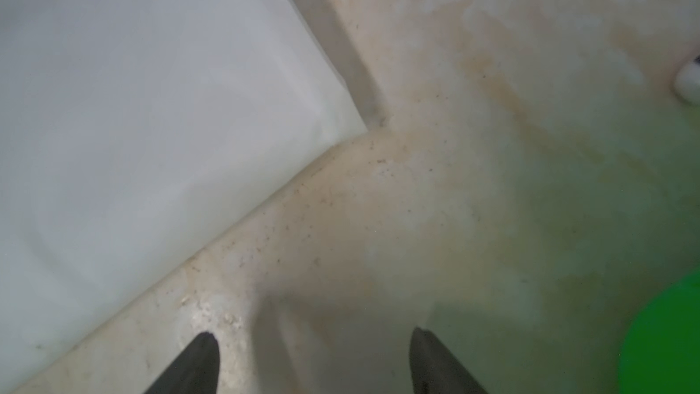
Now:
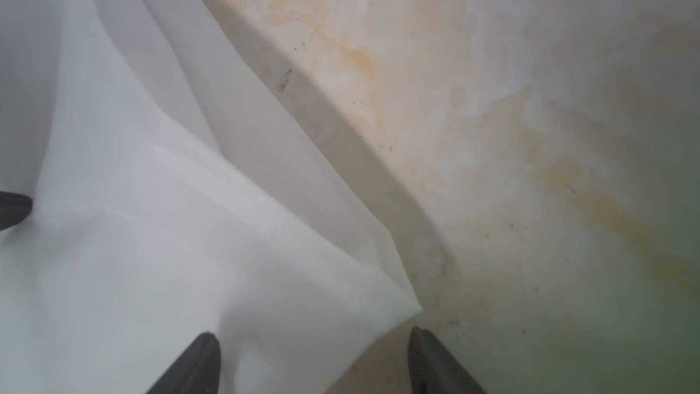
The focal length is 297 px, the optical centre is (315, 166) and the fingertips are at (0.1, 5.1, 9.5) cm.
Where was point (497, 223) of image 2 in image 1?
[427, 93]
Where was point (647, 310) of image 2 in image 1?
[514, 160]
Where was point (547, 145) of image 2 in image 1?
[473, 42]
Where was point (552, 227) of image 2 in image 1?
[464, 99]
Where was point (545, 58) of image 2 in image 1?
out of view
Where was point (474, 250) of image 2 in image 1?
[407, 111]
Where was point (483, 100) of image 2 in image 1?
[435, 1]
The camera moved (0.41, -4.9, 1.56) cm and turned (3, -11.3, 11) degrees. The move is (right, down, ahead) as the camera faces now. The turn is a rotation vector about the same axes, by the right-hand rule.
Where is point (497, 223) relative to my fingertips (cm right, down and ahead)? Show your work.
Same point in image 1: (427, 93)
Lens distortion: small
With the camera's turn undone = (427, 93) rotated by (-3, 11.3, -11) degrees = (481, 76)
Shift in y = 76 - 223 = -147 px
Pixels from centre = 76 - 166 = -90 px
Depth = (focal length * move down - pixels from centre * move ahead) / shift = (297 * (-4.9) - (-90) * 1.56) / (-147) = (-1455.3 - (-140.4)) / (-147) = -1314.9 / (-147) = 8.9 cm
Right of the camera = (x - centre x) * depth / focal length = (497 - 315) * 8.9 / 297 = 5.5 cm
Down from the camera = (y - centre y) * depth / focal length = (223 - 166) * 8.9 / 297 = 1.7 cm
Offset = (right, down, depth) - fingertips = (5.5, 1.7, 8.9) - (0.1, 5.1, 9.5) = (5.4, -3.4, -0.6) cm
Between the fingers? no
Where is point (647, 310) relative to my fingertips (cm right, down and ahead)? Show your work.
Same point in image 1: (514, 160)
Lens distortion: small
With the camera's turn undone = (514, 160) rotated by (-3, 11.3, -11) degrees = (608, 125)
Shift in y = 125 - 310 = -185 px
Pixels from centre = 125 - 166 = -41 px
Depth = (focal length * move down - pixels from centre * move ahead) / shift = (297 * (-4.9) - (-41) * 1.56) / (-185) = (-1455.3 - (-63.96)) / (-185) = -1391.34 / (-185) = 7.5 cm
Right of the camera: about 8.4 cm
Down from the camera: about 3.4 cm
Offset = (right, down, depth) - fingertips = (8.4, 3.4, 7.5) - (0.1, 5.1, 9.5) = (8.3, -1.7, -2.0) cm
Between the fingers? no
